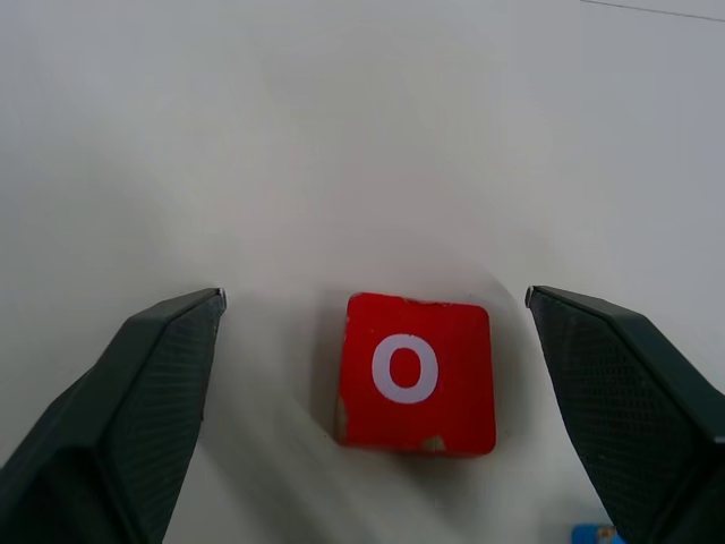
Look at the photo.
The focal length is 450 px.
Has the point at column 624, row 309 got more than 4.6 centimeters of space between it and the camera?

Yes

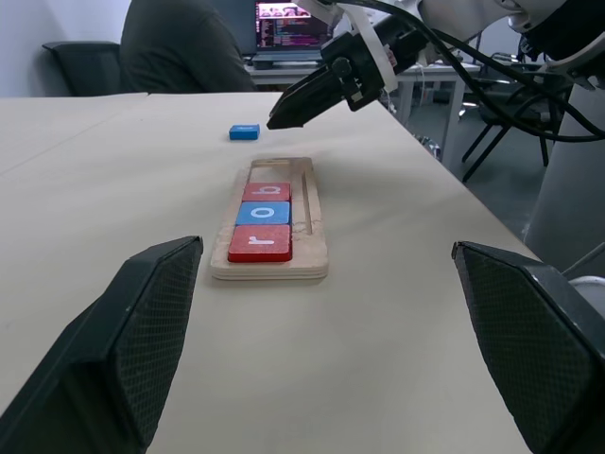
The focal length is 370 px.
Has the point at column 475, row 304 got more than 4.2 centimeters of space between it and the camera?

Yes

